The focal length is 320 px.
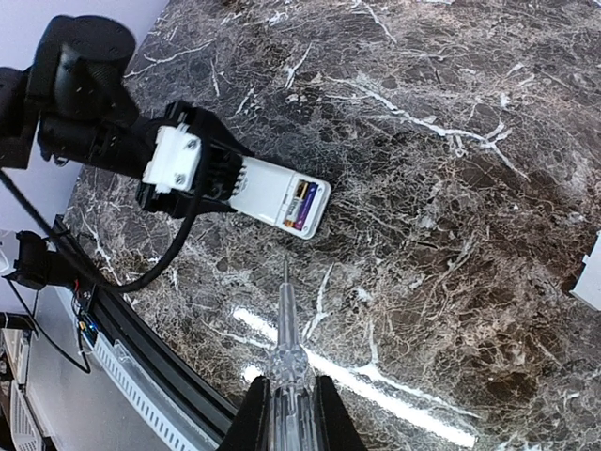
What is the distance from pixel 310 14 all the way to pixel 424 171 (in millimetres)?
270

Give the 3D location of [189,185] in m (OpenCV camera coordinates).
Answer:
(-0.069, -0.028, 0.209)

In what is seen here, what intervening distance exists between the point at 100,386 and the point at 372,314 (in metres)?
0.451

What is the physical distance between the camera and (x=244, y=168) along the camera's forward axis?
1.041ft

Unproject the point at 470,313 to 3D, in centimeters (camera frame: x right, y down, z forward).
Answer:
(14.0, 6.8, 21.8)

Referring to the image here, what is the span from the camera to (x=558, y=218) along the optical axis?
7.69 inches

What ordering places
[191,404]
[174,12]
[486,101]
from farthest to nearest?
[174,12]
[191,404]
[486,101]

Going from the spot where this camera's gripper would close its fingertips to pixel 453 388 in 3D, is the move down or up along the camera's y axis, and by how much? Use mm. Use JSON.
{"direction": "down", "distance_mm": 76}

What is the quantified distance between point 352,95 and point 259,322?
24.7cm

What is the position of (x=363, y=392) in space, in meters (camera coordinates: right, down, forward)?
(0.061, 0.140, 0.244)

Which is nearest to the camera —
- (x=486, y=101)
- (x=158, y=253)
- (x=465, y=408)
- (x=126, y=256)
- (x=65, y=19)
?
(x=65, y=19)

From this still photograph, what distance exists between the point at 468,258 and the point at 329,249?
0.122m

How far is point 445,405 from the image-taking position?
0.210 meters

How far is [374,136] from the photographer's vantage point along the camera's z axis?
288 mm

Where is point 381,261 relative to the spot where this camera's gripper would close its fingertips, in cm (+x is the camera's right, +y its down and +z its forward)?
(7.5, -2.2, 16.9)

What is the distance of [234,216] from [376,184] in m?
0.157

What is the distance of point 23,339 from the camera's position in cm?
63.0

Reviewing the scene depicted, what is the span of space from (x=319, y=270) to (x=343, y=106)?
0.165 metres

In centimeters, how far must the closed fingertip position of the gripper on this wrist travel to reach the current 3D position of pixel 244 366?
23.3

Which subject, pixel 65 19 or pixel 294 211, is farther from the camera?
pixel 294 211

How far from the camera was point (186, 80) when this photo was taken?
1.500ft

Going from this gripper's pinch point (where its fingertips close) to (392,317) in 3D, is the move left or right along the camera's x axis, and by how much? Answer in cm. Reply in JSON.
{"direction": "right", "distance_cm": 8.3}

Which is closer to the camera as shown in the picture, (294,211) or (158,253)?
(294,211)

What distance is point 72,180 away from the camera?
62.8 centimetres

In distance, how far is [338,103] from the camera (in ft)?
1.029

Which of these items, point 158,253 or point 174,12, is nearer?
point 158,253

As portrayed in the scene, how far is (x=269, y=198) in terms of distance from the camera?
0.987 feet
